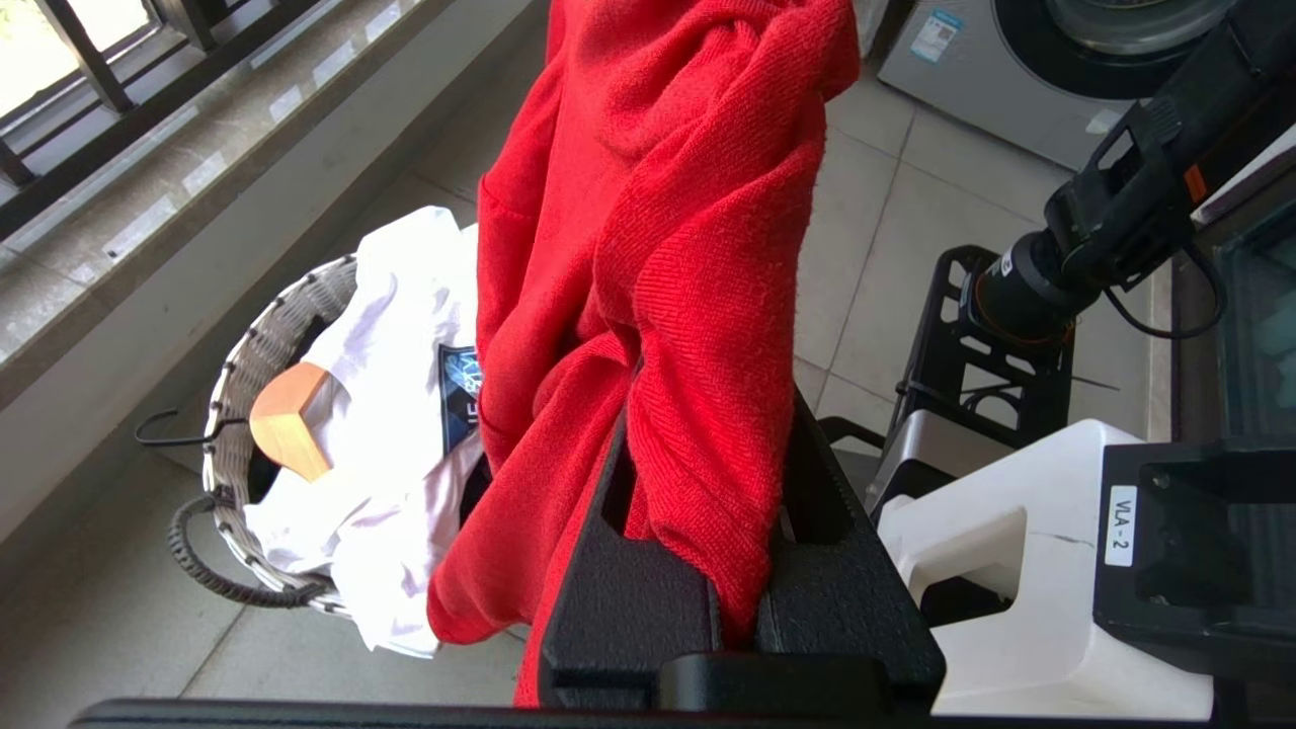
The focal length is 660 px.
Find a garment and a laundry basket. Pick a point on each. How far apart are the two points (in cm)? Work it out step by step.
Garment: at (361, 524), depth ≈ 57.5 cm
Laundry basket: at (317, 297), depth ≈ 69.2 cm
Offset in the image plane ≈ 23.5 cm
Depth offset = 69.2 - 57.5 = 11.7 cm
Straight-line distance = √(offset in the image plane² + depth offset²) = √(23.5² + 11.7²) = 26.3 cm
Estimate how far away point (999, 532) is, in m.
0.389
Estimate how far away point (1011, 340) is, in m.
0.629
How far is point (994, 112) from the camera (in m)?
1.462
